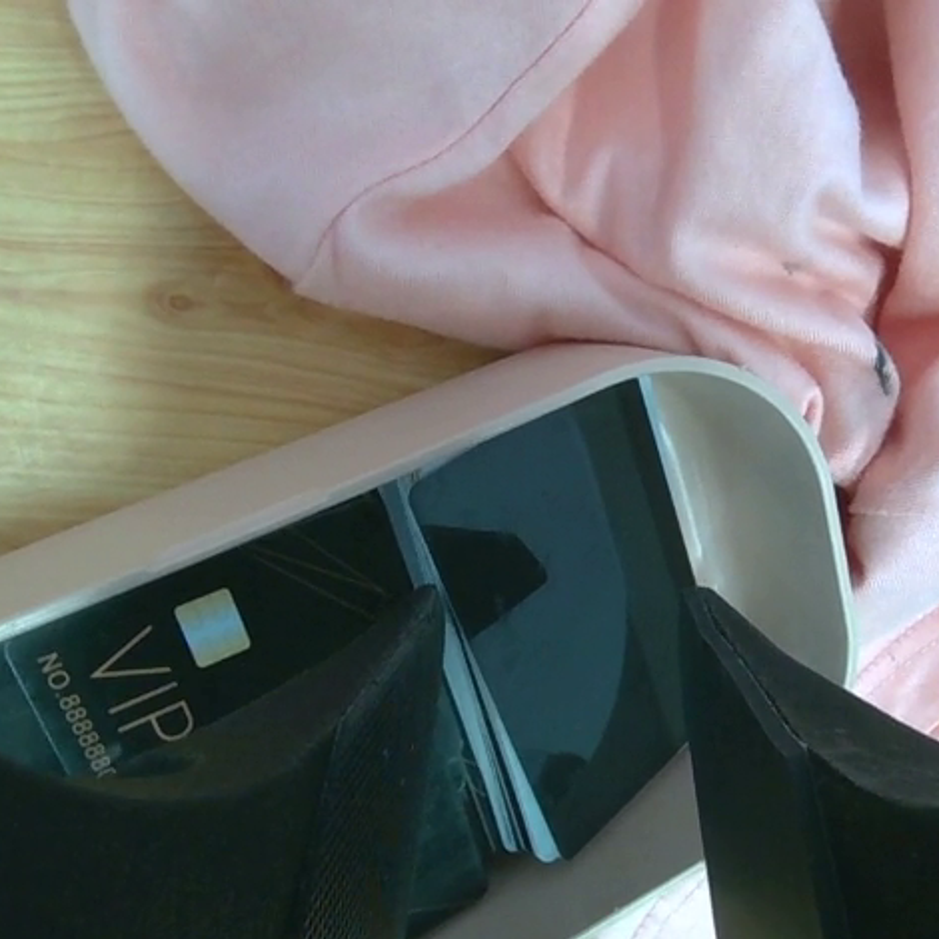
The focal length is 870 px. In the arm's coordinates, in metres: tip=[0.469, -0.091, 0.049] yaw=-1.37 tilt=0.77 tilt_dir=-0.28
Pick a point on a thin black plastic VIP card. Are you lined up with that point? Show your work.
Thin black plastic VIP card: at (148, 664)
Spot straight below the gripper: (551, 583)
Gap right in the image ≈ -0.066 m
Gap up in the image ≈ -0.005 m
Image right, in the arm's axes = (cos(yaw), sin(yaw)) = (cos(-1.37), sin(-1.37)) = (0.199, -0.980)
Image up, in the arm's axes = (-sin(yaw), cos(yaw)) = (0.980, 0.199)
Move = gap right · image right + gap up · image up = -0.066 · (0.199, -0.980) + (-0.005) · (0.980, 0.199) = (-0.018, 0.064) m
New position = tip + move = (0.469, -0.091) + (-0.018, 0.064) = (0.451, -0.027) m
Length of the move = √((-0.018)² + 0.064²) = 0.066 m
Lined up (within 0.02 m)? 0.066 ≥ 0.02, so no
